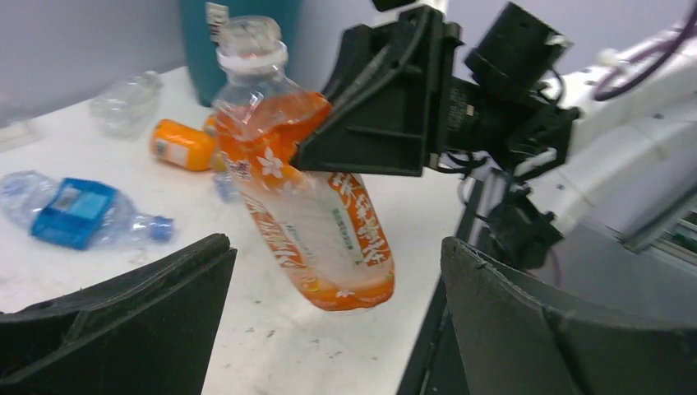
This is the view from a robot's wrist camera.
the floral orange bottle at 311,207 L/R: left
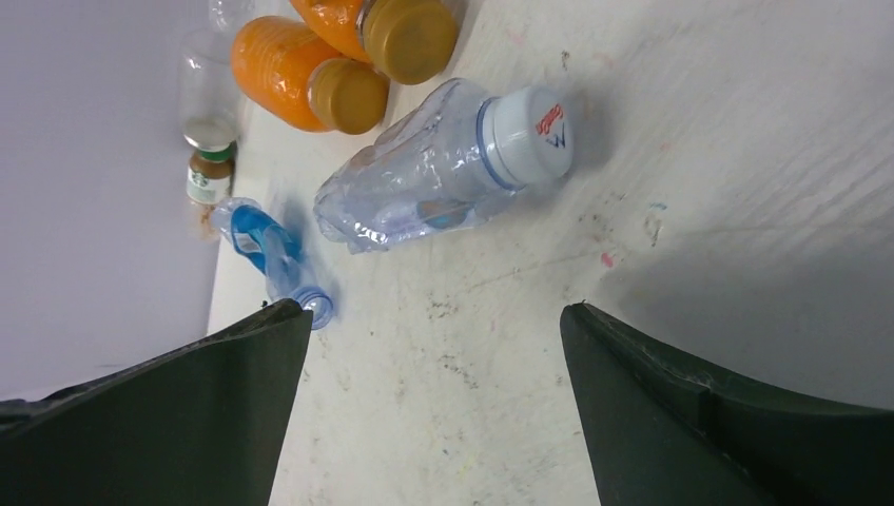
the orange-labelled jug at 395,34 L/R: left
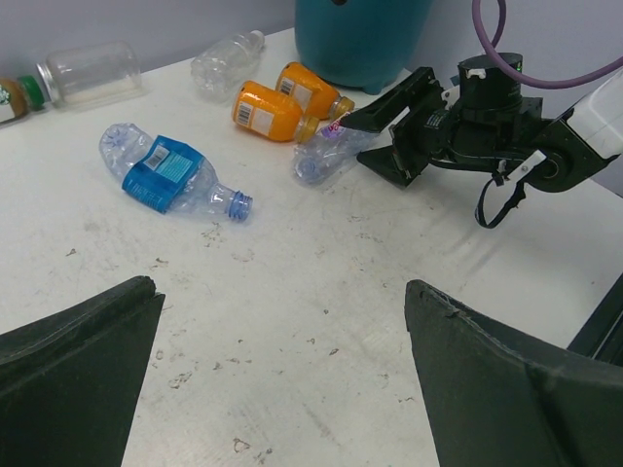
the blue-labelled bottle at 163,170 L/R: left
